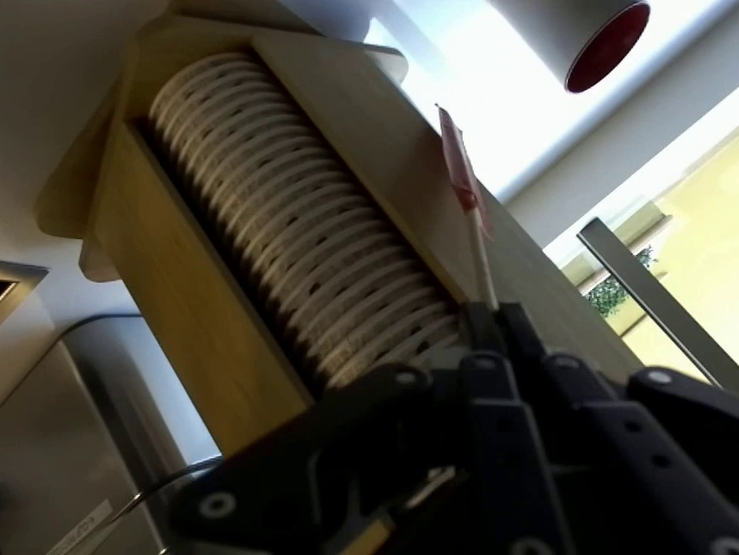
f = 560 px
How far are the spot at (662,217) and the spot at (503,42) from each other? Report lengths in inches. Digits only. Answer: 35.6
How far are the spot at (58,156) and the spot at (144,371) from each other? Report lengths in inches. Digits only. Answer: 8.7
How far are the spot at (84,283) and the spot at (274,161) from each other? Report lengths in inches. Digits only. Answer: 10.4
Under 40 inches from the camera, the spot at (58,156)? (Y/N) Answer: Y
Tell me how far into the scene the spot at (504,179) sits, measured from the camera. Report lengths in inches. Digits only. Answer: 35.0
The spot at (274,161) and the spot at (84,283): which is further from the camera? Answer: spot at (84,283)
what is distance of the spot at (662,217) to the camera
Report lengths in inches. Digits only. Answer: 50.3
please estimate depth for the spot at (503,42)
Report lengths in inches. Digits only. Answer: 22.0
